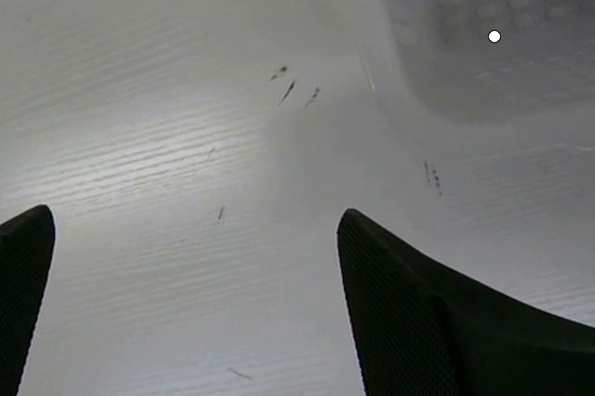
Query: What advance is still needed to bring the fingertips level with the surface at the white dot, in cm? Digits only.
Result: 14.5
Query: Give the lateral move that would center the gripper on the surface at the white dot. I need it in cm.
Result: right: 14.4
